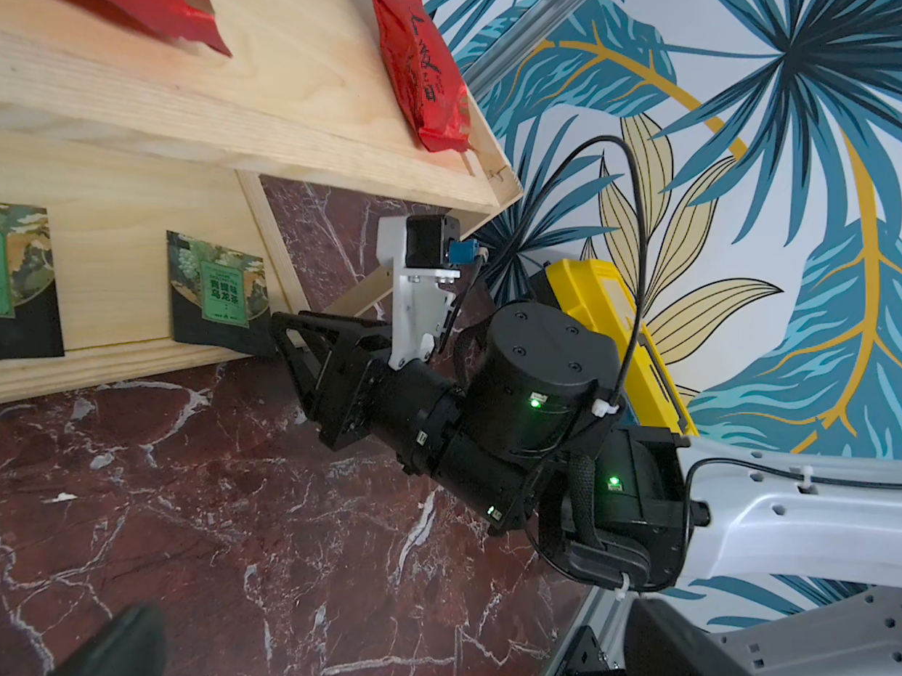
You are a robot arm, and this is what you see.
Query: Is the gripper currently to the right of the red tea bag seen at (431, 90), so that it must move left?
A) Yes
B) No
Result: B
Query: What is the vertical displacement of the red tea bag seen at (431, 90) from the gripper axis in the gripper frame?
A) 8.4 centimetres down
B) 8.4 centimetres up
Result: B
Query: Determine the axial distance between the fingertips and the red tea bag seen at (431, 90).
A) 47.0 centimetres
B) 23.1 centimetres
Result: B
